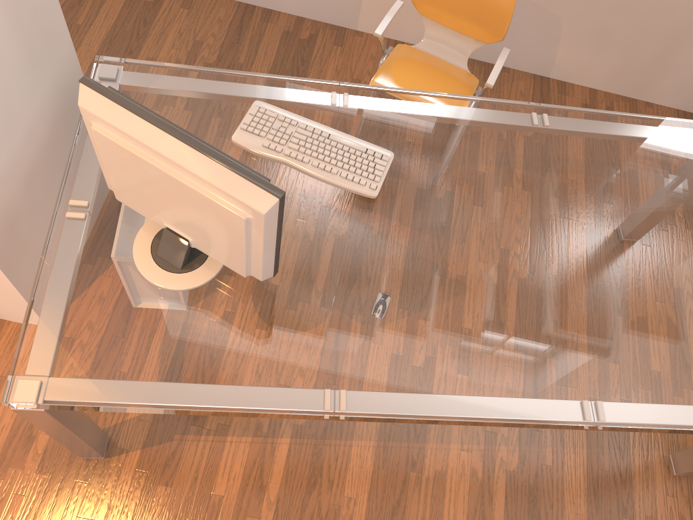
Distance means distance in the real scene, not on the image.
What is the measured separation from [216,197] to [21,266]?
3.20ft

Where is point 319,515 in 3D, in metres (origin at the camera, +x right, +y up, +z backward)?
(-0.09, -0.87, -2.05)

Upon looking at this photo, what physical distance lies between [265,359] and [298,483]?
31.0 inches

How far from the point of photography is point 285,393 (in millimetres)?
1471

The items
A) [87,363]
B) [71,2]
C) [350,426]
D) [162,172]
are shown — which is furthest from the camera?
[71,2]

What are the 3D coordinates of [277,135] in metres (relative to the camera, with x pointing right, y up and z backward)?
(-0.21, 0.37, -1.80)

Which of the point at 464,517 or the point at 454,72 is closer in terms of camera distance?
the point at 464,517

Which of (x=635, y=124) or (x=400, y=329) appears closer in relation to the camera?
(x=400, y=329)

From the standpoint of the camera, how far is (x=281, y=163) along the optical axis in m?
1.78

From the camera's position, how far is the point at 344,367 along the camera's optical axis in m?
1.52

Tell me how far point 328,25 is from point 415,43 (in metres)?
0.47

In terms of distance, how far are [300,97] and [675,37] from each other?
2.04m

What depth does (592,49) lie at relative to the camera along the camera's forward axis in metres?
3.01

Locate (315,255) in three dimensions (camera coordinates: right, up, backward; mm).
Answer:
(-87, 12, -1658)

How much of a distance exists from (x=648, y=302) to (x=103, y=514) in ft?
5.98

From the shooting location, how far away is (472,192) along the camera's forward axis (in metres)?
1.84

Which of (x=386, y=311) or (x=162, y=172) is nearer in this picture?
(x=162, y=172)

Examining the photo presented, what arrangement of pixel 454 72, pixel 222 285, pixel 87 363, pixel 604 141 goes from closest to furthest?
pixel 87 363, pixel 222 285, pixel 604 141, pixel 454 72

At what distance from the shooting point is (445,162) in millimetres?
1875

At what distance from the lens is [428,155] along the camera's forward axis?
1.88 meters

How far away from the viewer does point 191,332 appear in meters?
1.51

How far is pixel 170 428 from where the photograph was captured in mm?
2108

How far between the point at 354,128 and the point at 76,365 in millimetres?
1048
